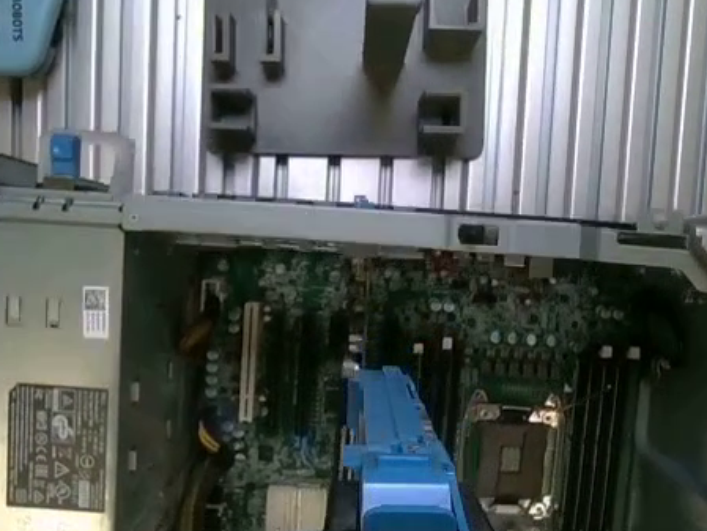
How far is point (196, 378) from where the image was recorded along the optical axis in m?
0.439

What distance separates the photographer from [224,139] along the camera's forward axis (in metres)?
0.449

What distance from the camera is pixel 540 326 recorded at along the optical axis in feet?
1.495

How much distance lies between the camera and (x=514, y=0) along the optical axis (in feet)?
1.540

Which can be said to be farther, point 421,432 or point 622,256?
point 622,256

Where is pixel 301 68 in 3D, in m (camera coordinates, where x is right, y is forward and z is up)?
(-0.038, 0.463, 0.143)

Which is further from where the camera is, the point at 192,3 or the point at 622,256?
the point at 192,3

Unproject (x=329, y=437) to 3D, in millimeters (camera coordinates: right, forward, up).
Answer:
(-18, 457, -129)

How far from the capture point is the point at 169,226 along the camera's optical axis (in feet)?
0.989

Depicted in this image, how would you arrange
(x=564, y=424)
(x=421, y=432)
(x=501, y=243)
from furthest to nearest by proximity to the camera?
1. (x=564, y=424)
2. (x=501, y=243)
3. (x=421, y=432)

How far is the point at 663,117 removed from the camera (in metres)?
0.470

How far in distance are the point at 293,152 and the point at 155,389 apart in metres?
0.201

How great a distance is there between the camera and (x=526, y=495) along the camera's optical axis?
454 mm

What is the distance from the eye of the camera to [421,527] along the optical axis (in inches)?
4.41

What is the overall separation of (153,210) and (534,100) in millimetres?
301

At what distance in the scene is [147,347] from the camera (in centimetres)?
34.7

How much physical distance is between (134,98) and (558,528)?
45.2 cm

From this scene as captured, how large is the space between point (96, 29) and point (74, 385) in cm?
28.6

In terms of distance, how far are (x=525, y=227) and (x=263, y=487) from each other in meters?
0.284

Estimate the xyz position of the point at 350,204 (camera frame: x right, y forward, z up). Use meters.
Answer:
(-0.002, 0.463, 0.045)

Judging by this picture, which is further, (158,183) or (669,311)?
(158,183)

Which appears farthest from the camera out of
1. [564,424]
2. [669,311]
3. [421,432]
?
[564,424]

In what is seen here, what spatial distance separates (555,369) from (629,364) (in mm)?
55
